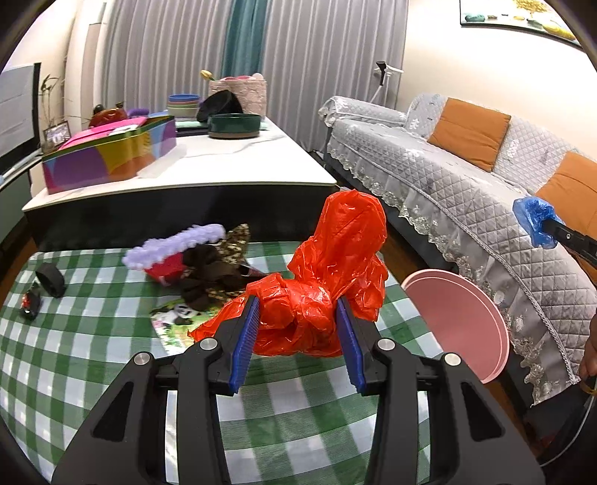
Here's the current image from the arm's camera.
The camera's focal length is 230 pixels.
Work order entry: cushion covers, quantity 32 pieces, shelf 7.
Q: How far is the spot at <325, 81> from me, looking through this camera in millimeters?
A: 1720
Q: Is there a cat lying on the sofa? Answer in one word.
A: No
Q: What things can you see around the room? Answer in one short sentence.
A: I can see a checked tablecloth, a shiny plastic bag, a colourful box, a low table with bowls, a pink basin and a sofa with cushions.
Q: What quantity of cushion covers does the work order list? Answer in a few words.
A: 32 pieces
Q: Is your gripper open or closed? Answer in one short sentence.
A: My gripper is open, with its two jaws apart.
